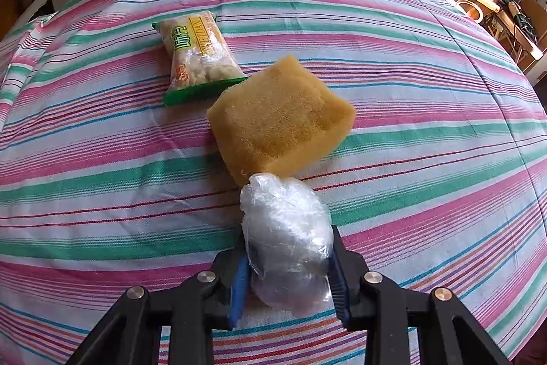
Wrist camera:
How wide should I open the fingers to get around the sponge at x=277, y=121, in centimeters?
Around 6.8 cm.

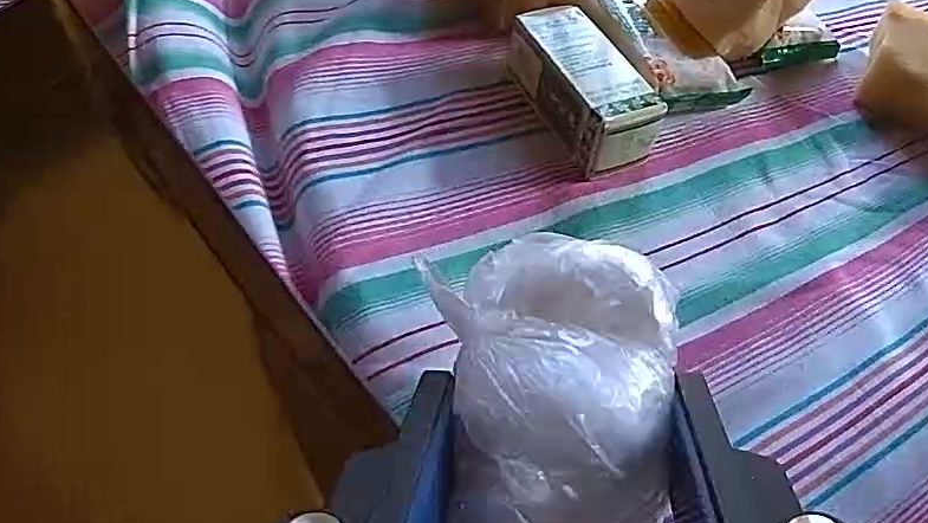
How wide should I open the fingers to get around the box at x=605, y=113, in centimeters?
Around 4.0 cm.

